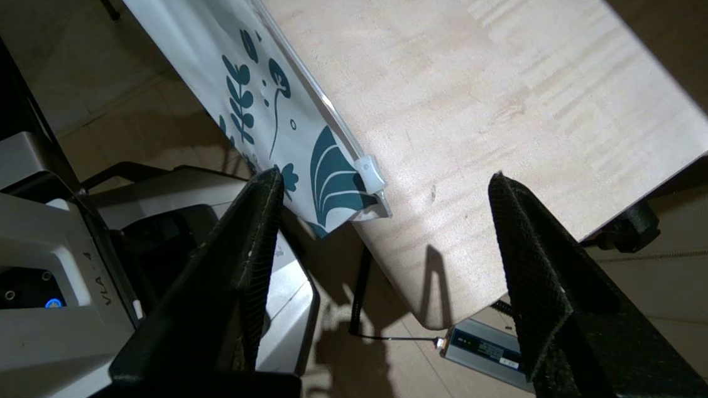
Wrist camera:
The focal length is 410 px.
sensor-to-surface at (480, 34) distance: 10.1 in
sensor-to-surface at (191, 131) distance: 42.8 in
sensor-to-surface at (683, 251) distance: 21.9 in
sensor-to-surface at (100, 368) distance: 14.9 in
